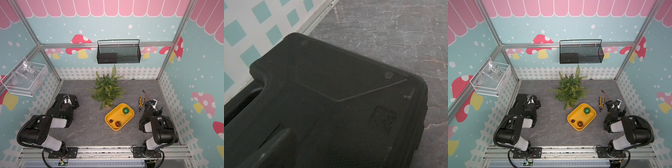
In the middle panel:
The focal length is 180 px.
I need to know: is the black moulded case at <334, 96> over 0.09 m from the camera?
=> Yes
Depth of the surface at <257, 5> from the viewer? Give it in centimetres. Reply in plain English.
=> In this image, the depth of the surface at <257, 5> is roughly 35.4 cm.
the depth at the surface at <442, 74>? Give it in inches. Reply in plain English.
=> From the viewpoint of this photo, the surface at <442, 74> is 9.1 in away.
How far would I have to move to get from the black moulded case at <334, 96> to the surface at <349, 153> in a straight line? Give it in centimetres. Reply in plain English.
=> A string stretched from the black moulded case at <334, 96> to the surface at <349, 153> would measure 5.3 cm.
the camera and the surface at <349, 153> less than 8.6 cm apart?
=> No
